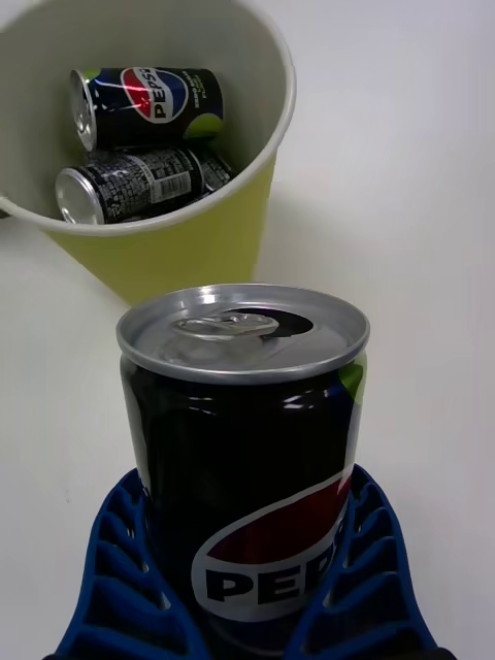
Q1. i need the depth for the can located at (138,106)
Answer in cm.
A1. 28.6 centimeters

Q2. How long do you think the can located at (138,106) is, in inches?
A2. 4.4 inches

